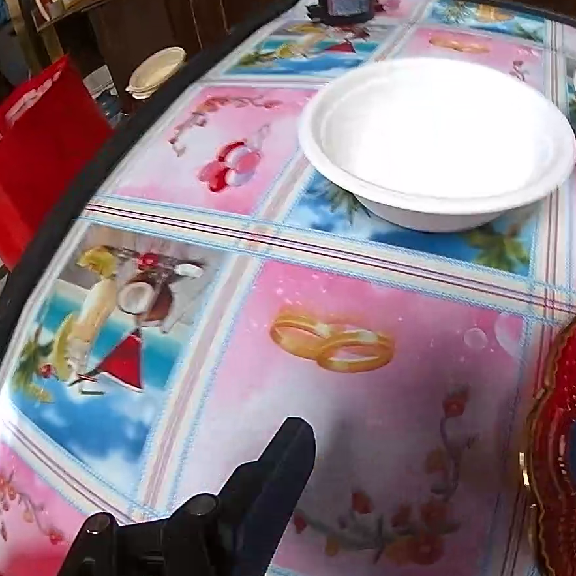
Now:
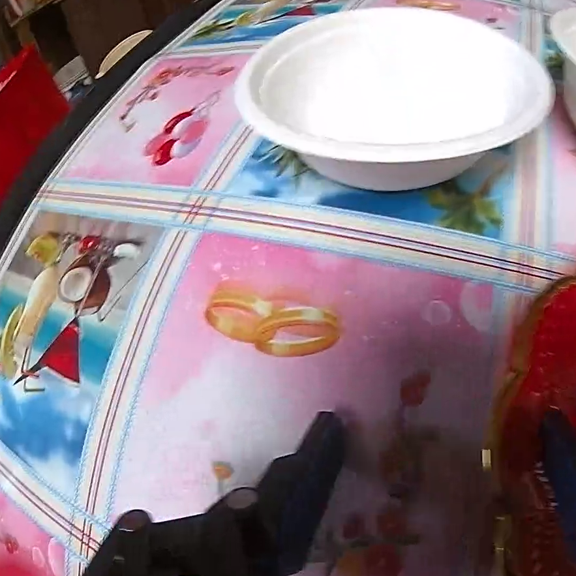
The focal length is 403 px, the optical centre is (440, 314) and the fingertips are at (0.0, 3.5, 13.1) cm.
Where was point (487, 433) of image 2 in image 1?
[519, 441]
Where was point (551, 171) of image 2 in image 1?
[572, 215]
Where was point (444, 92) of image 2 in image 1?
[478, 142]
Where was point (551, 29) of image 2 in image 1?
[574, 78]
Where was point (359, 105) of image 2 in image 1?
[403, 150]
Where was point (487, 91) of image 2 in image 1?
[518, 144]
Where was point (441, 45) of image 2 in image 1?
[477, 98]
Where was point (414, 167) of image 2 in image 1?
[456, 216]
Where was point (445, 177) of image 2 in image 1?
[482, 222]
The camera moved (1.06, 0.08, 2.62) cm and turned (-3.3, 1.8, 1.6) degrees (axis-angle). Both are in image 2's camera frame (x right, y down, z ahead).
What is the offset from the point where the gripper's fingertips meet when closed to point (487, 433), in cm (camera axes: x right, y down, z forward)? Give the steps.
Same point in image 1: (519, 441)
Lens distortion: too large to triangulate
Estimated depth: about 12.8 cm
Right of the camera = (x - centre x) * depth / focal length = (487 - 440) * 12.8 / 403 = 1.5 cm
Down from the camera = (y - centre y) * depth / focal length = (433 - 314) * 12.8 / 403 = 3.8 cm
From the fingertips = (right, down, depth) - fingertips = (1.5, 3.8, 12.8) - (0.0, 3.5, 13.1) = (1.5, 0.3, -0.3) cm
Between the fingers? yes
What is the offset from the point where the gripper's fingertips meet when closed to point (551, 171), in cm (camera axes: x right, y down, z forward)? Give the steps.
Same point in image 1: (572, 215)
Lens distortion: too large to triangulate
Estimated depth: about 18.4 cm
Right of the camera: about 5.4 cm
Down from the camera: about -7.0 cm
From the fingertips = (right, down, depth) - fingertips = (5.4, -7.0, 18.4) - (0.0, 3.5, 13.1) = (5.4, -10.5, 5.3) cm
Between the fingers? no
